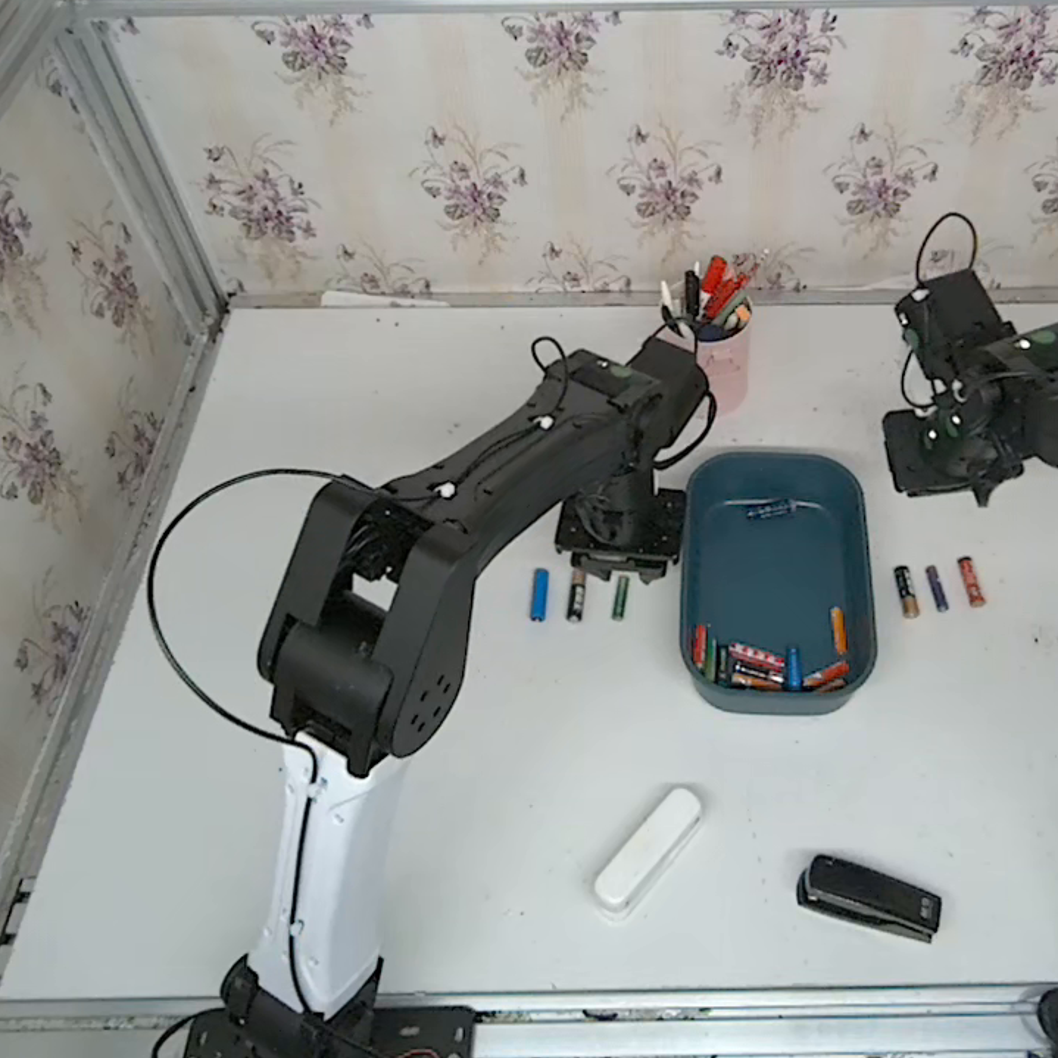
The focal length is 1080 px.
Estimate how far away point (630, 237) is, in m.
1.21
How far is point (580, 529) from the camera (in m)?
0.87
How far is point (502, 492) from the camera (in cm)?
60.0
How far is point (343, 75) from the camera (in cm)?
105.7
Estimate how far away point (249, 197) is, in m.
1.16
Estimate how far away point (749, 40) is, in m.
1.04
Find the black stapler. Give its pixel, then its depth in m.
(829, 883), 0.791 m
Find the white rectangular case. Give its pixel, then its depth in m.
(624, 877), 0.796 m
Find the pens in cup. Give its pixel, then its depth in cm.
(712, 305), 108.6 cm
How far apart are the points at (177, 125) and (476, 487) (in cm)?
71.1
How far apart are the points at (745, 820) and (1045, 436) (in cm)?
41.5
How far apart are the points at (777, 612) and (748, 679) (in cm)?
6.9
